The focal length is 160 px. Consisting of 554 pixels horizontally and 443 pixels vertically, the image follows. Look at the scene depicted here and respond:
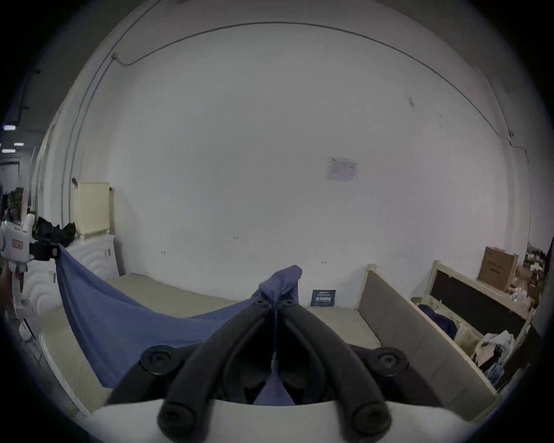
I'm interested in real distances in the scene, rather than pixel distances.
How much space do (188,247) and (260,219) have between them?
59.8 centimetres

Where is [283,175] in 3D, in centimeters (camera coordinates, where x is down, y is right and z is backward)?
(-29.2, 3.9, -101.2)

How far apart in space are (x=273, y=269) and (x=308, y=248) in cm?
28.1

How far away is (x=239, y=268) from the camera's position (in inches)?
43.08

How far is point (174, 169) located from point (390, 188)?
1600 mm

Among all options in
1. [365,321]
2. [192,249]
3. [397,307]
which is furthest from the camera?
[192,249]

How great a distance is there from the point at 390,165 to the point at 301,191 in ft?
2.307

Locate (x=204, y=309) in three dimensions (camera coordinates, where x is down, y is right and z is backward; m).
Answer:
(0.575, -0.477, -0.919)

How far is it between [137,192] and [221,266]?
3.313ft

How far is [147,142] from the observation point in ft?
3.379

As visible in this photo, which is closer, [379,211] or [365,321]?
[365,321]

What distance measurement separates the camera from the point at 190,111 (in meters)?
0.987

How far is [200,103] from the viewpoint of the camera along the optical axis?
976 mm

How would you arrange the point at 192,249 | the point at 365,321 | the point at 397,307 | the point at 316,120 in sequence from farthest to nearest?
1. the point at 192,249
2. the point at 316,120
3. the point at 365,321
4. the point at 397,307

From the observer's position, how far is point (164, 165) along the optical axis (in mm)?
1045

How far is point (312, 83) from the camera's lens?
0.906 metres

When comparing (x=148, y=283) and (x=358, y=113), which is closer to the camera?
(x=358, y=113)

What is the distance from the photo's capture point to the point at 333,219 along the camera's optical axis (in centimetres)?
102.7

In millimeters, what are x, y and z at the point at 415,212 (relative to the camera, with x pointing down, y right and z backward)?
(-77, 1086, -981)

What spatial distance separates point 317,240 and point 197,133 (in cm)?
114.7

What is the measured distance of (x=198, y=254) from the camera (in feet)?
3.614

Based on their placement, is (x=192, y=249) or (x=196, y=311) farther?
(x=192, y=249)

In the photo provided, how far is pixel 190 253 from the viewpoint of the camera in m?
1.105
